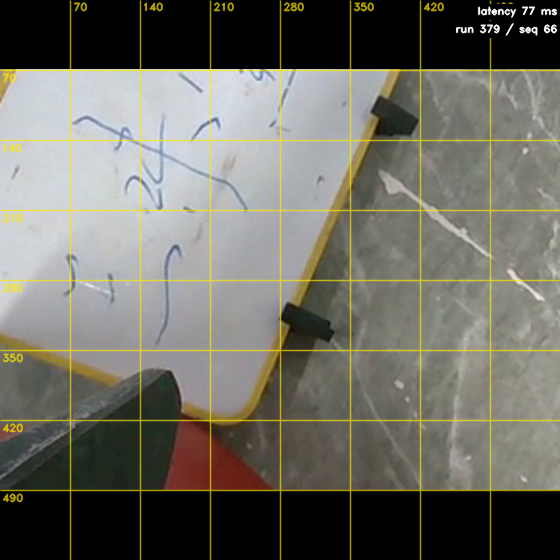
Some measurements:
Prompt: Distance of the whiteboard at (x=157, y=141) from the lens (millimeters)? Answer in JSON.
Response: {"result_mm": 481}

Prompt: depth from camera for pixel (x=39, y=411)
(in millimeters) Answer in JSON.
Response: {"result_mm": 582}

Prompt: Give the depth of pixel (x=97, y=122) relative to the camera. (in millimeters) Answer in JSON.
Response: {"result_mm": 476}

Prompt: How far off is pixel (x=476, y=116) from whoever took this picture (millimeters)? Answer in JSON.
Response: {"result_mm": 499}

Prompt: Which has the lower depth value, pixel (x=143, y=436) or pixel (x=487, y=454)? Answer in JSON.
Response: {"result": "pixel (x=143, y=436)"}

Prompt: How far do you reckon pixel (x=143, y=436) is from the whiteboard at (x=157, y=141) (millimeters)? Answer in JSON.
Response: {"result_mm": 359}

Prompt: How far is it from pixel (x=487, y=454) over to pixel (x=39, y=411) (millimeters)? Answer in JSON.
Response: {"result_mm": 328}

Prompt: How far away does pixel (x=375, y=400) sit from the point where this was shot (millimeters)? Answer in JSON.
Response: {"result_mm": 486}

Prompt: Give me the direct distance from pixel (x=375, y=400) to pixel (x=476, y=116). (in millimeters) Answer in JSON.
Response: {"result_mm": 201}

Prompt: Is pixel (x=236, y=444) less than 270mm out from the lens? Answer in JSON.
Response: {"result": false}

